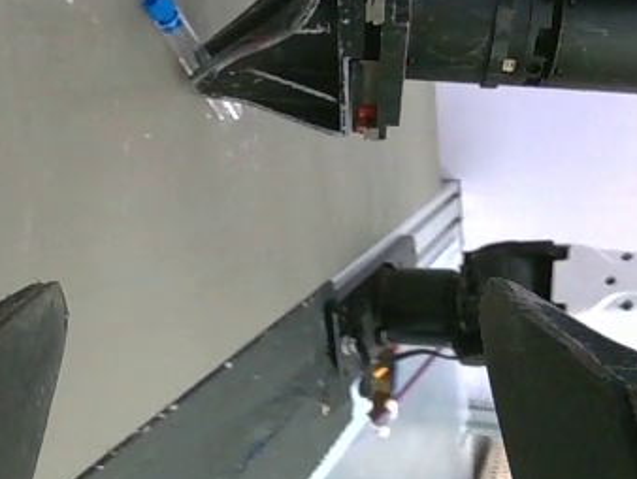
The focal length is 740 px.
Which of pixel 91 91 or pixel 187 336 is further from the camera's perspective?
pixel 187 336

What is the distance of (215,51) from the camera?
0.35 m

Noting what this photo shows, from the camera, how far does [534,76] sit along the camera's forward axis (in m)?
0.30

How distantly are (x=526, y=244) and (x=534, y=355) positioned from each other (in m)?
0.45

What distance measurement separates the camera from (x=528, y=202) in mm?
861

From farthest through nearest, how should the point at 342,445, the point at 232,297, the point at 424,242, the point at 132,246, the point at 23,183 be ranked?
the point at 424,242, the point at 342,445, the point at 232,297, the point at 132,246, the point at 23,183

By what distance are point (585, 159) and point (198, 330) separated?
1.912 feet

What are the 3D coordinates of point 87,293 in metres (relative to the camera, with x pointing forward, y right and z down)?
(0.302, -0.096, 0.022)

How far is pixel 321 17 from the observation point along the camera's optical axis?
292 mm

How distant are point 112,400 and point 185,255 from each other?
0.08 m

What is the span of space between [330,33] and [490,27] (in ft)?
0.21

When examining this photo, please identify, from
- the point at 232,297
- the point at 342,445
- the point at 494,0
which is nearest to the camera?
the point at 494,0

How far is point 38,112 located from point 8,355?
17.9cm

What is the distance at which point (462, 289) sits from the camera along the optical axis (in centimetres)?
56.4

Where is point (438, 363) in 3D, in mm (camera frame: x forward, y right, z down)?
(798, 125, 130)

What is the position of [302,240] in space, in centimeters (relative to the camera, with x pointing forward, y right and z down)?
(49.5, -1.1, 0.0)

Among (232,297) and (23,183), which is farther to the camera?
(232,297)

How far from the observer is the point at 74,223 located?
0.29m

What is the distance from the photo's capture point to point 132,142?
32.5 cm

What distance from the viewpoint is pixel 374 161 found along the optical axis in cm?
62.0

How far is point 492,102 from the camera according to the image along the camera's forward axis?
84.7 centimetres

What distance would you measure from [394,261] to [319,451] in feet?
0.63
